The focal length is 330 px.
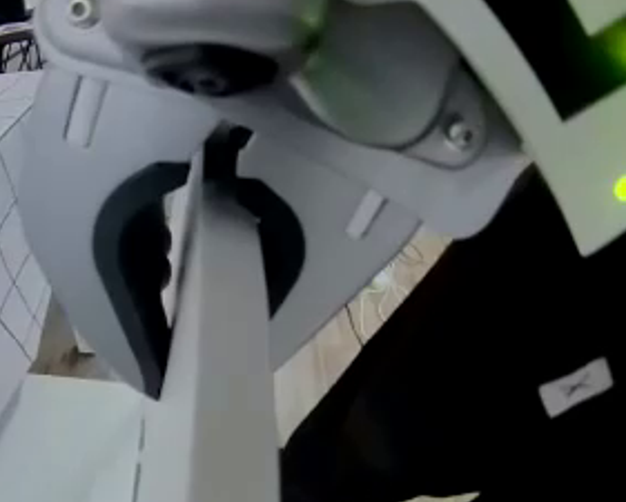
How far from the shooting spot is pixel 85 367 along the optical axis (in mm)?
765

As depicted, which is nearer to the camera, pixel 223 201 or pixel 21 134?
pixel 223 201

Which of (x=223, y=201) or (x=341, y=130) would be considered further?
(x=223, y=201)

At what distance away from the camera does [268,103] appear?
0.210 feet

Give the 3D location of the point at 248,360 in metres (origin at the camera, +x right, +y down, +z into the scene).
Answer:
(-0.016, 0.029, 0.089)

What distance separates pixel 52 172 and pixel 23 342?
0.375m

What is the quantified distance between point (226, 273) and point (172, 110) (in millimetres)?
50

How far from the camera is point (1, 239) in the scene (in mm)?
250

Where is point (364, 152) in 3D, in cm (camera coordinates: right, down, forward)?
(1.0, -1.9, 7.3)

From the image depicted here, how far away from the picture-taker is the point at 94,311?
0.081 meters

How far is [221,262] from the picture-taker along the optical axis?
102 millimetres

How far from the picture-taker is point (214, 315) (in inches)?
3.59

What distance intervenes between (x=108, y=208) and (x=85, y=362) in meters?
0.969

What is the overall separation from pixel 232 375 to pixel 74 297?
0.165 ft

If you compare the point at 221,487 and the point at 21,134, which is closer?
the point at 221,487

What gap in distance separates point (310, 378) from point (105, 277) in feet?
3.442

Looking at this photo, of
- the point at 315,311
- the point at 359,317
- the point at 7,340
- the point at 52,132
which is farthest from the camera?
the point at 359,317

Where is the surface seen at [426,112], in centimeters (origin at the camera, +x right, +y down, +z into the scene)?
(2.0, -2.3, 6.2)

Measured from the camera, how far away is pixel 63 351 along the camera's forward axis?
2.529 ft

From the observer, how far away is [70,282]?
0.075 m

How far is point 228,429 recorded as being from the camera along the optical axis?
0.243 feet

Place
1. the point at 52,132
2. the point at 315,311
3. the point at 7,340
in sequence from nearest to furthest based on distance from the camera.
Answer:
the point at 52,132, the point at 315,311, the point at 7,340
